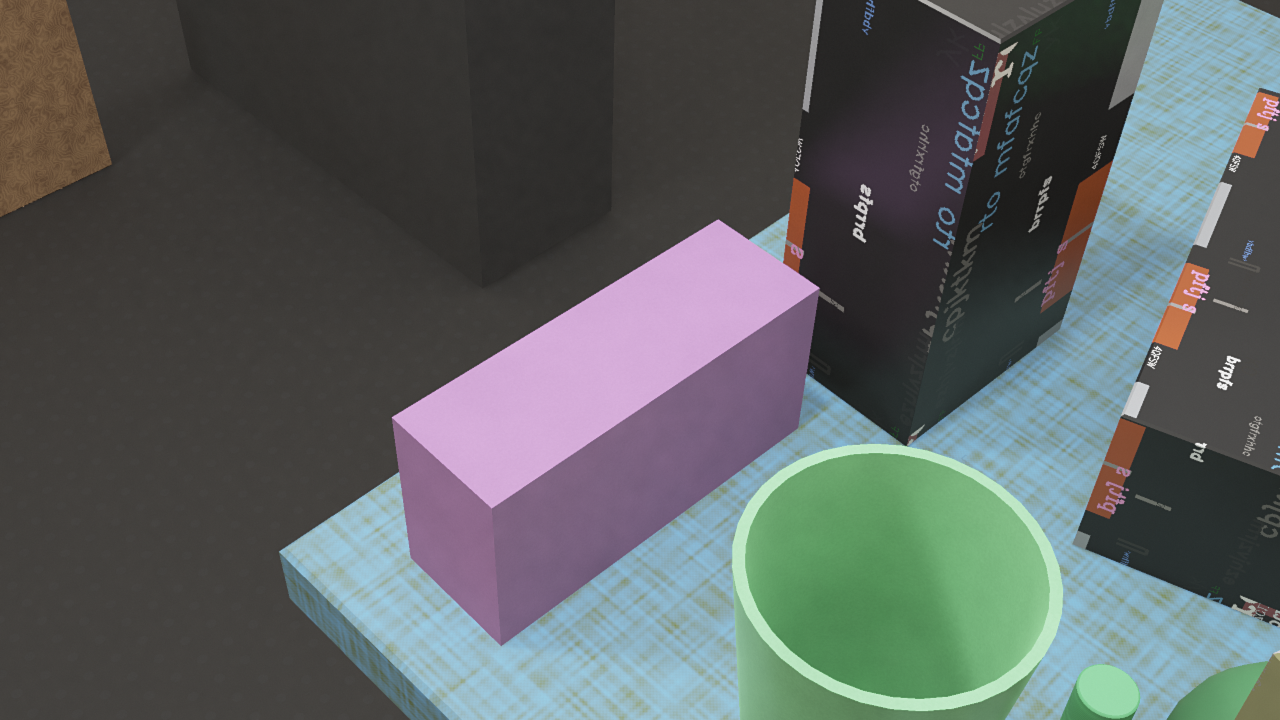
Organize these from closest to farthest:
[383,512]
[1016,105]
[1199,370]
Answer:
[1016,105] < [1199,370] < [383,512]

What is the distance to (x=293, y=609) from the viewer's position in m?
1.404

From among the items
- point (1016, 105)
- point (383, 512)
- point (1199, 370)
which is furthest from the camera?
point (383, 512)

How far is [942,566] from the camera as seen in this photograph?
390mm

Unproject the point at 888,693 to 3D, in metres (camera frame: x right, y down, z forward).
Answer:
(0.071, 0.096, 0.427)

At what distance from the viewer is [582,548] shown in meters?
0.466

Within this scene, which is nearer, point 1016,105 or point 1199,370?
point 1016,105

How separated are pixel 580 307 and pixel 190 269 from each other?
4.466ft

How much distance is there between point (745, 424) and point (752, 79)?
5.236ft

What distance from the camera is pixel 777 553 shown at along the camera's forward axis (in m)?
0.381

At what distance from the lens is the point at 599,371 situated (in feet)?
1.489

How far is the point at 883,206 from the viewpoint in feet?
1.557

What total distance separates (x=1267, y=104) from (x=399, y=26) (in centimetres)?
113.8

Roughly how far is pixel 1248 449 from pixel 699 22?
69.69 inches

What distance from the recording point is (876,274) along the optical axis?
0.493 m

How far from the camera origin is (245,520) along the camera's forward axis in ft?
4.846

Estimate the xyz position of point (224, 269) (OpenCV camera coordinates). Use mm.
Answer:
(-484, -105, 1737)

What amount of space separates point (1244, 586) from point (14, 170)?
1623 millimetres

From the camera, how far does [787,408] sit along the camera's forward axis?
51.6 cm

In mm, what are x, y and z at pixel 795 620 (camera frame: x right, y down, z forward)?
(42, 71, 406)

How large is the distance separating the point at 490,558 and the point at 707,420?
0.288 ft
